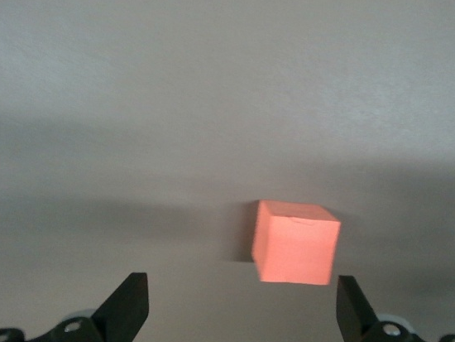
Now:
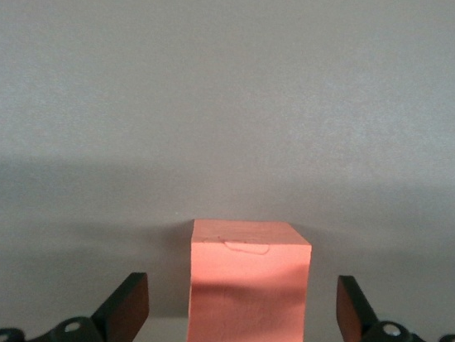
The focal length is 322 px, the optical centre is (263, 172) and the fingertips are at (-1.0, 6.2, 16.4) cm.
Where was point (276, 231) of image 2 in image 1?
[315, 211]
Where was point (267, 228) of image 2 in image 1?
[310, 209]
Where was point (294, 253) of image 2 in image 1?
[329, 226]
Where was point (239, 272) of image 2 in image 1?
[297, 235]
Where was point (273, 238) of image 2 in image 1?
[315, 216]
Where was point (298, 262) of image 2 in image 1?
[332, 232]
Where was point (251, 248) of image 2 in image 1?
[303, 221]
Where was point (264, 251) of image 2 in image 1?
[312, 223]
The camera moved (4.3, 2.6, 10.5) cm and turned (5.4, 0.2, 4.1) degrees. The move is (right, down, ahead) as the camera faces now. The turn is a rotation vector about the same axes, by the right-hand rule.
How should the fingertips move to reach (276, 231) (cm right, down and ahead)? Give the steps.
Same point in image 1: (315, 211)
Lens distortion: small
Corrected for the turn = (315, 211) rotated by (-5.4, -0.2, -4.1) degrees = (318, 238)
Parallax in x = 318 - 276 = 42 px
Pixels from centre = 318 - 263 = 55 px
Depth = (focal length × move right - pixels from centre × move ahead) / parallax = (322 × 4.3 - 55 × 10.5) / 42 = (1384.6 - 577.5) / 42 = 807.1 / 42 = 19.2 cm
Right of the camera = (x - centre x) × depth / focal length = (276 - 263) × 19.2 / 322 = 0.8 cm
Down from the camera = (y - centre y) × depth / focal length = (231 - 172) × 19.2 / 322 = 3.5 cm
Offset = (right, down, depth) - fingertips = (0.8, 3.5, 19.2) - (-1.0, 6.2, 16.4) = (1.8, -2.7, 2.8) cm
Between the fingers? no
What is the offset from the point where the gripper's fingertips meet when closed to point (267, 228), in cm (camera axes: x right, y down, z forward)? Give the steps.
Same point in image 1: (310, 209)
Lens distortion: small
Corrected for the turn = (310, 209) rotated by (-5.4, -0.2, -4.1) degrees = (313, 237)
Parallax in x = 313 - 267 = 46 px
Pixels from centre = 313 - 263 = 50 px
Depth = (focal length × move right - pixels from centre × move ahead) / parallax = (322 × 4.3 - 50 × 10.5) / 46 = (1384.6 - 525) / 46 = 859.6 / 46 = 18.7 cm
Right of the camera = (x - centre x) × depth / focal length = (267 - 263) × 18.7 / 322 = 0.2 cm
Down from the camera = (y - centre y) × depth / focal length = (228 - 172) × 18.7 / 322 = 3.3 cm
Offset = (right, down, depth) - fingertips = (0.2, 3.3, 18.7) - (-1.0, 6.2, 16.4) = (1.2, -2.9, 2.3) cm
Between the fingers? no
